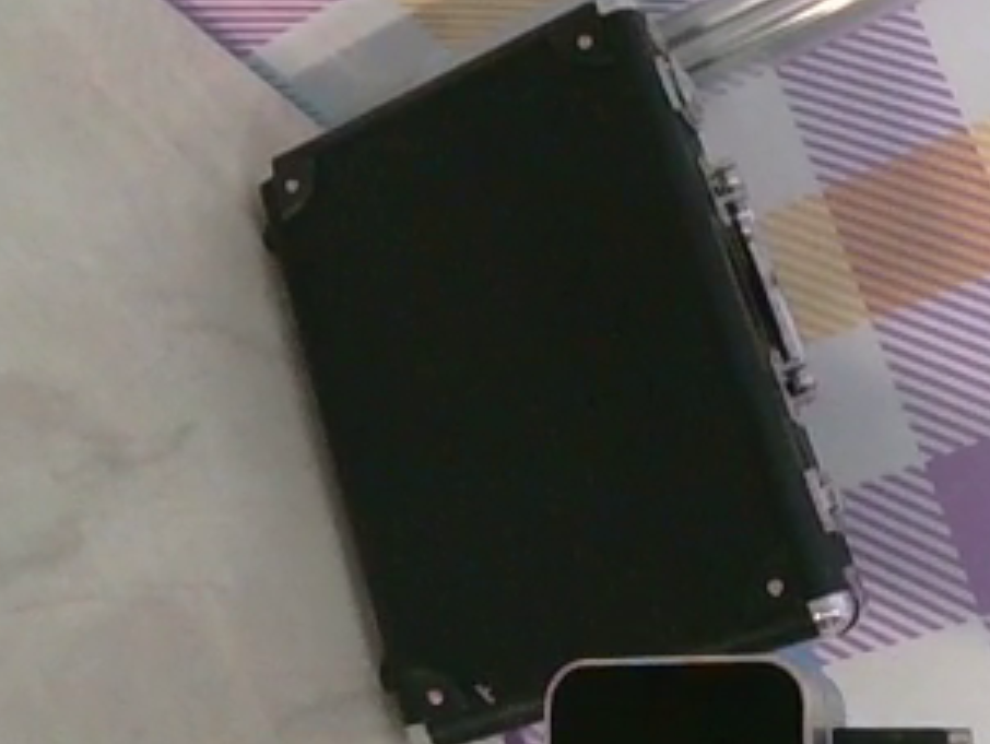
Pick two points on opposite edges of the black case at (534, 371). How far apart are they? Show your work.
Physical size ≈ 21.5 cm
Edges: (325, 428), (778, 305)
Size in pixels = √((778 − 325)² + (428 − 305)²) = 469 px
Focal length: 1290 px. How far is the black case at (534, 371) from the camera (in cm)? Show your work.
Distance = focal length × physical size / size in pixels = 1290 × 21.5 / 469 = 59.1 cm
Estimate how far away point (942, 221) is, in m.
0.72
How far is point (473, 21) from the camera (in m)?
0.76
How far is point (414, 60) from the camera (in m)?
0.78
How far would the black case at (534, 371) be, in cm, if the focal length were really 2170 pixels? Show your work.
Distance = focal length × physical size / size in pixels = 2170 × 21.5 / 469 = 99.5 cm
